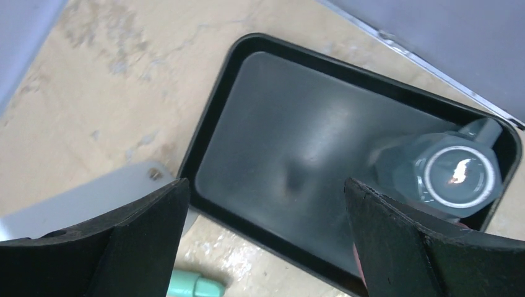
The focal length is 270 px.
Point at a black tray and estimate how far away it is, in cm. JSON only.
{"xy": [301, 111], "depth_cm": 34.0}
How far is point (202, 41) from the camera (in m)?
0.374
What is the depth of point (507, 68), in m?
0.280
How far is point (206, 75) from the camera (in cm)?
37.2
